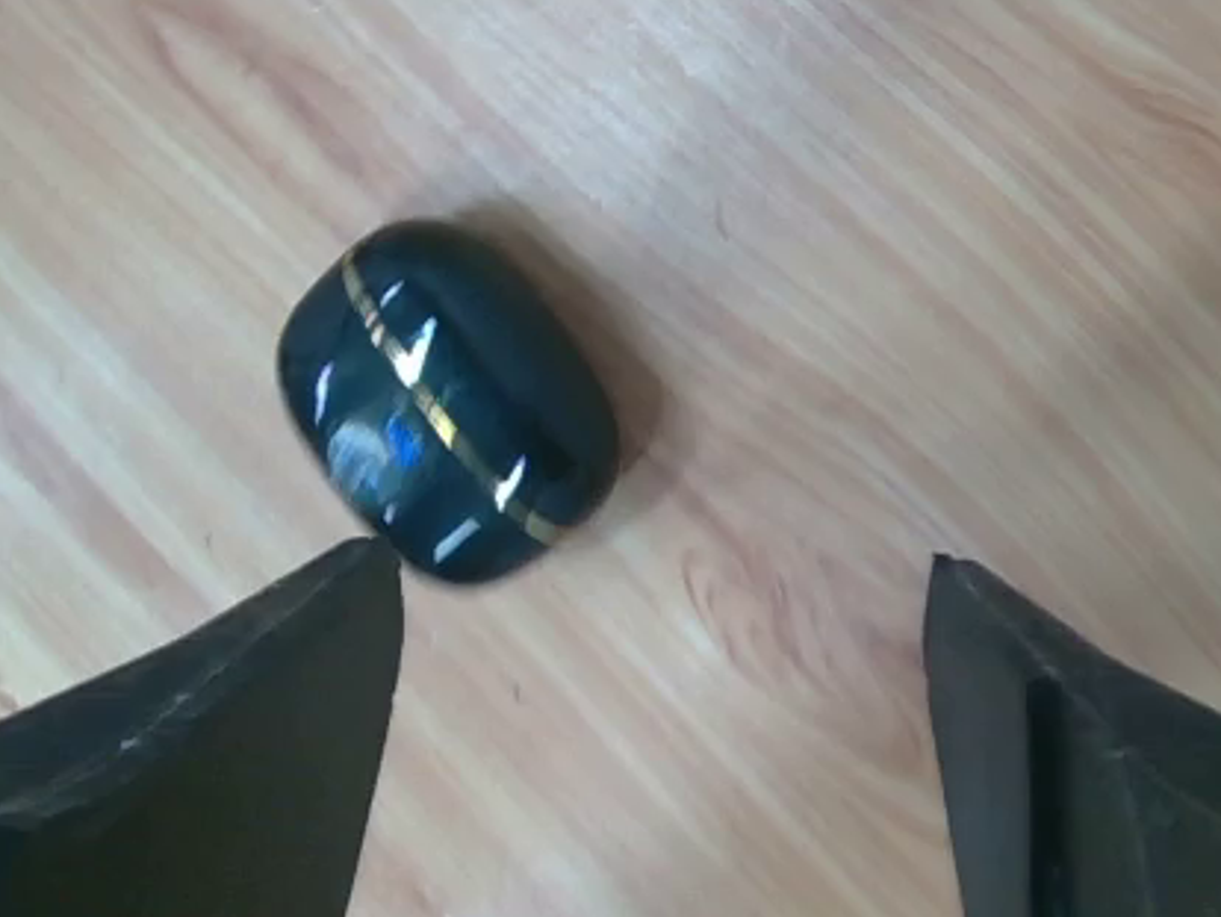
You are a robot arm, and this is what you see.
The width of the closed black charging case is 4.2 cm.
